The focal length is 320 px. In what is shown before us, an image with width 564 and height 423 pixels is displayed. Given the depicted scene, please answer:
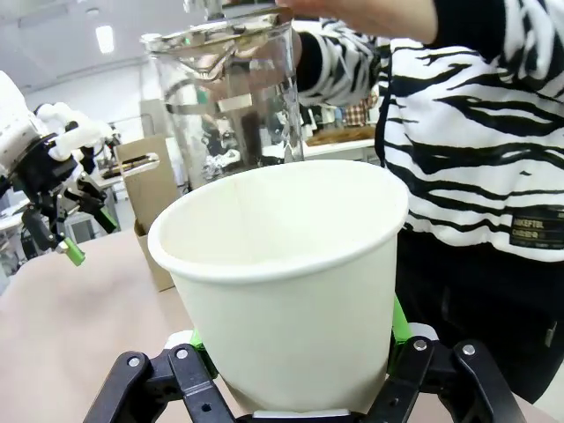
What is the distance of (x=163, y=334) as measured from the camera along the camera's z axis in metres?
0.356

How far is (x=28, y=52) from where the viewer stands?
261.8cm

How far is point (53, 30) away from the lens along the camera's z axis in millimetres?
2392

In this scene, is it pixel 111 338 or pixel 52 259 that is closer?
pixel 111 338

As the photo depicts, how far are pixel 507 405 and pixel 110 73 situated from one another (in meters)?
6.612

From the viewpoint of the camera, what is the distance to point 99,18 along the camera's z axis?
8.560 feet

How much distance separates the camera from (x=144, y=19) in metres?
3.150

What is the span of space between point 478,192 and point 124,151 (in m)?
0.468

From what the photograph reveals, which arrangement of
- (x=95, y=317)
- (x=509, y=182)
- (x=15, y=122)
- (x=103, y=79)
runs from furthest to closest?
(x=103, y=79) → (x=95, y=317) → (x=15, y=122) → (x=509, y=182)

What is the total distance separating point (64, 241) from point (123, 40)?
4.724 metres

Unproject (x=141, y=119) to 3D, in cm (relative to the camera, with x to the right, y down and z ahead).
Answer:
(-265.1, -187.7, 545.0)

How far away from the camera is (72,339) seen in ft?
1.140

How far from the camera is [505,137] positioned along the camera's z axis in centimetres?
23.2

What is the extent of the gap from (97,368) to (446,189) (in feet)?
1.399

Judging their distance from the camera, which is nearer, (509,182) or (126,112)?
(509,182)

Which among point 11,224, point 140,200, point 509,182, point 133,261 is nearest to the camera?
point 509,182

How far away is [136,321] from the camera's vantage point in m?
0.386

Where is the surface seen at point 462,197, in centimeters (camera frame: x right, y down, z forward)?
(17.6, -2.1, 28.0)

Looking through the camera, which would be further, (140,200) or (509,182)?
(140,200)

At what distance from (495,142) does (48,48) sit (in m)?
4.547

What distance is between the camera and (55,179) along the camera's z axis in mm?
344

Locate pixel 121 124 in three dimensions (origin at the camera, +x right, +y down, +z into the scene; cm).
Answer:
(-299.9, -175.8, 528.5)

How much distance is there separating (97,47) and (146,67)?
6.023 ft
